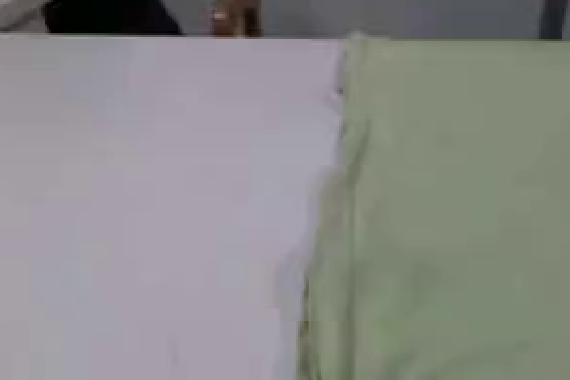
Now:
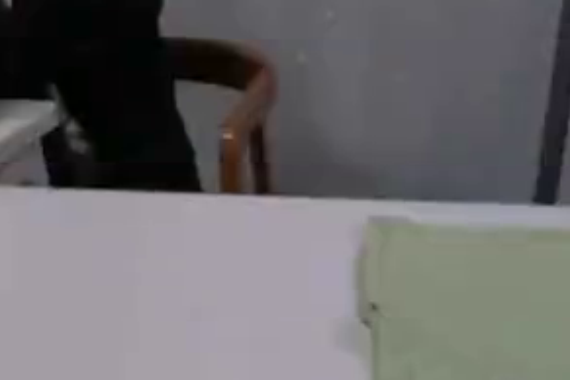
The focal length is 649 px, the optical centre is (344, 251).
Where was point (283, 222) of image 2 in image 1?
[251, 55]
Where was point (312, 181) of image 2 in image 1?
hidden
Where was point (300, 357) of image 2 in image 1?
[250, 136]
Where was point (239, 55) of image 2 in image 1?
out of view
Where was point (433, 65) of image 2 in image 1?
out of view
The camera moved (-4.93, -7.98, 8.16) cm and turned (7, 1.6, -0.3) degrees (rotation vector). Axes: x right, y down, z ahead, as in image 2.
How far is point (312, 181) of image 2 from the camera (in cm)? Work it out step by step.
Same point in image 1: hidden, so can't triangulate
Estimated depth ≈ 186.0 cm
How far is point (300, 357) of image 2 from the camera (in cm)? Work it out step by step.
Same point in image 1: (250, 136)
Lens distortion: small
With the camera's turn undone = (250, 136) rotated by (-7, -1.6, 0.3) degrees = (233, 216)
Shift in y = 216 − 357 = -141 px
Pixels from centre = 216 − 251 = -35 px
Depth = (focal length × move down − pixels from centre × move ahead) / shift = (649 × (-7.98) − (-35) × 8.16) / (-141) = (-5179.02 − (-285.6)) / (-141) = -4893.42 / (-141) = 34.7 cm
